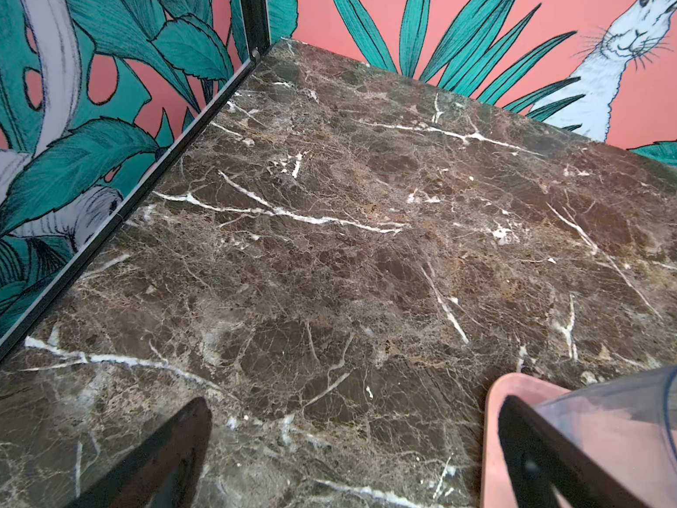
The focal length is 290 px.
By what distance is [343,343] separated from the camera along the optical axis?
0.28m

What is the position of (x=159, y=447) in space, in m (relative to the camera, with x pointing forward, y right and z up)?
(0.077, -0.044, -0.045)

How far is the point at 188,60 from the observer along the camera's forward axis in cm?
40.5

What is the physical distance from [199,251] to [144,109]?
7.65 inches

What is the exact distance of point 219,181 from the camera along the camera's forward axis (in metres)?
0.35

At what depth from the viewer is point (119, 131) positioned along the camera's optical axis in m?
0.34

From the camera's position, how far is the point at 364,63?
486 mm

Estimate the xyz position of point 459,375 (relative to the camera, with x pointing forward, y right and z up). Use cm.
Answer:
(27.6, 11.4, -10.6)

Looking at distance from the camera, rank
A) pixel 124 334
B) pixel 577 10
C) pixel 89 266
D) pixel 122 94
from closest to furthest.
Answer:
pixel 124 334
pixel 89 266
pixel 122 94
pixel 577 10

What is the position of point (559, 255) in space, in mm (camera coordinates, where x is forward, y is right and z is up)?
(346, 269, -2)

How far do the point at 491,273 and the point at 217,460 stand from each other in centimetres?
30.8

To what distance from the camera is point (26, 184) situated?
275 mm

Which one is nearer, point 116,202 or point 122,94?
point 122,94

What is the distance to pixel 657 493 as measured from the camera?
0.14 meters

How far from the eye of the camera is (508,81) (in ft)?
1.47

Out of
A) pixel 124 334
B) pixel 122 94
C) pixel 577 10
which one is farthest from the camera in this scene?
pixel 577 10

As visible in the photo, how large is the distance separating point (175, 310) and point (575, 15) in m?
0.58

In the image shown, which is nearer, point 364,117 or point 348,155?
point 348,155

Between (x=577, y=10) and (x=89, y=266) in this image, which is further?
(x=577, y=10)

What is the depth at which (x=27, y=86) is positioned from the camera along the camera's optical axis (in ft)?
0.82

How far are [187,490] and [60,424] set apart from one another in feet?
0.76

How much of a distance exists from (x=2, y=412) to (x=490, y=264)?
0.45 meters

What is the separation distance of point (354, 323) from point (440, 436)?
115 mm
